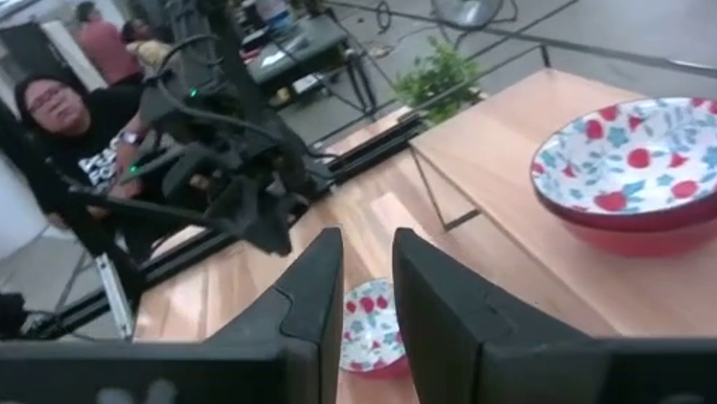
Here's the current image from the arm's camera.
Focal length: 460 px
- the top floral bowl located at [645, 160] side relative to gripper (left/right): right
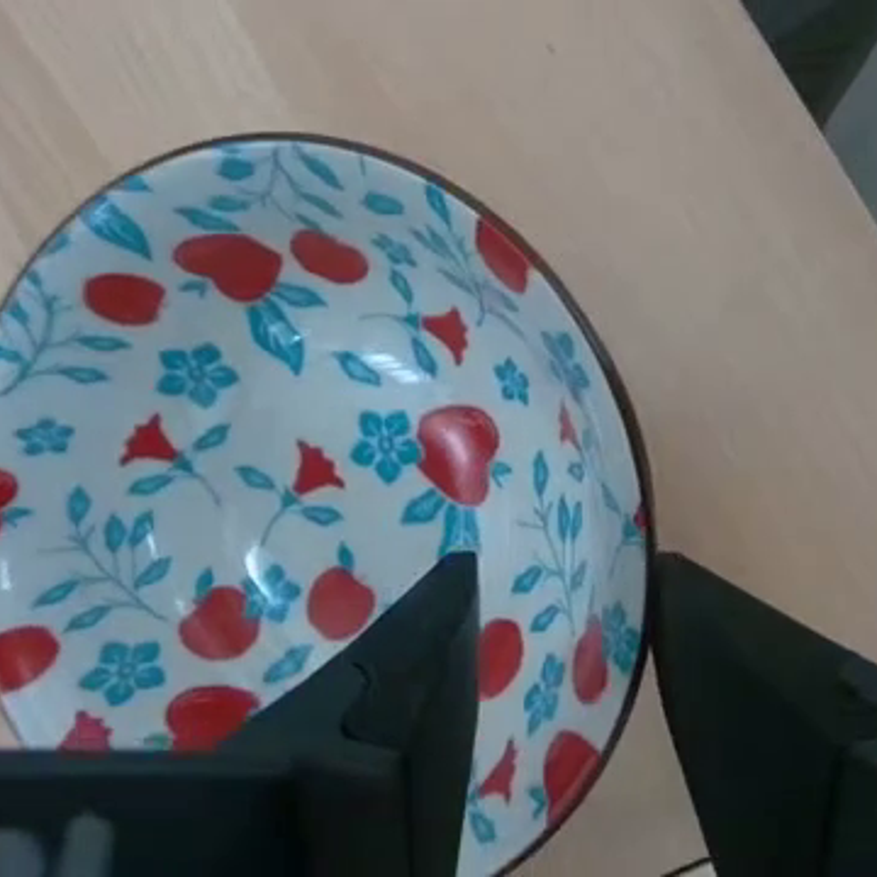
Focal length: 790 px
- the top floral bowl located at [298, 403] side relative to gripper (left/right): left
